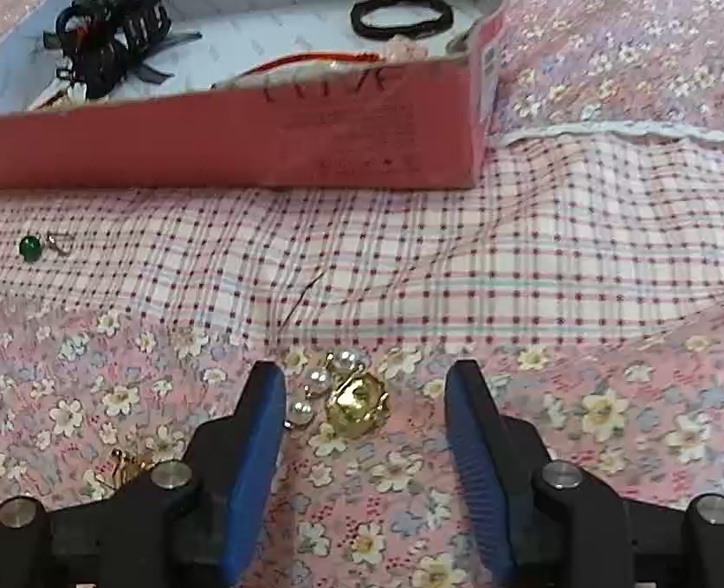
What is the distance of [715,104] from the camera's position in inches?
6.87

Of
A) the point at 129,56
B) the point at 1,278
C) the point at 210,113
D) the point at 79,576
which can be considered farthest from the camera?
the point at 129,56

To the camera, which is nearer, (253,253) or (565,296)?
(565,296)

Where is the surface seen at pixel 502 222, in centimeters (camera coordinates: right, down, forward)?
(4.3, -2.2, 15.9)

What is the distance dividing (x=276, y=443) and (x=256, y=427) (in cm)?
1.3

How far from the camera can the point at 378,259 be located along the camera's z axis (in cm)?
16.2

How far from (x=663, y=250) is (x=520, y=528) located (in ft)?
0.364

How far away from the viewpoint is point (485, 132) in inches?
7.03

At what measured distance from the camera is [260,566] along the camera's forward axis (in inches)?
4.33

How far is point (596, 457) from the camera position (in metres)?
0.106

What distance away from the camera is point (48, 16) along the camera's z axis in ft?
0.882

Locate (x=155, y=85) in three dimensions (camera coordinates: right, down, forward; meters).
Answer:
(-0.108, -0.106, 0.246)

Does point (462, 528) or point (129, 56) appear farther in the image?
point (129, 56)

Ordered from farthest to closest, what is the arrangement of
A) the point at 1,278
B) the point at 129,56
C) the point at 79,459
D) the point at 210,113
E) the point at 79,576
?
1. the point at 129,56
2. the point at 1,278
3. the point at 210,113
4. the point at 79,459
5. the point at 79,576

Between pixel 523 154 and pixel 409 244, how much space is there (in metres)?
0.057

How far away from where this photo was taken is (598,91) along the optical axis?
18.9 centimetres

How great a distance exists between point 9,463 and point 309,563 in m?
0.101

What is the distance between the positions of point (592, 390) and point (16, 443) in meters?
0.165

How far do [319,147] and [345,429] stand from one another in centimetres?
9.0

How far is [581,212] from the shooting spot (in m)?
0.156

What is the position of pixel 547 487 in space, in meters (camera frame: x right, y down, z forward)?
(0.028, 0.030, 0.075)

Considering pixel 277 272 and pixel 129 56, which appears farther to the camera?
pixel 129 56

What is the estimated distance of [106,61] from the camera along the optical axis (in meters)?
0.242
